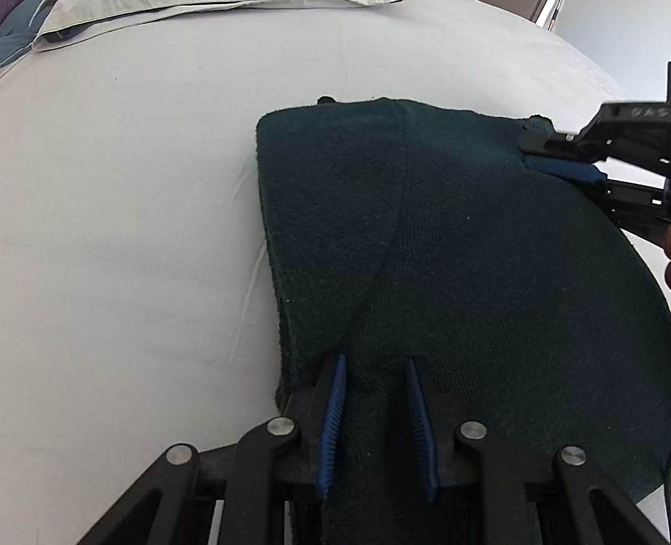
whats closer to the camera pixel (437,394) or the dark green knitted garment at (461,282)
Pixel (437,394)
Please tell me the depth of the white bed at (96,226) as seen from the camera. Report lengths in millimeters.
155 mm
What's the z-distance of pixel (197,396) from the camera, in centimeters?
11.9 cm
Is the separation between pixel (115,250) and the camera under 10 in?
Yep
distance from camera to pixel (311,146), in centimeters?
16.8 cm
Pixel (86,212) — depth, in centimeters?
15.9 cm
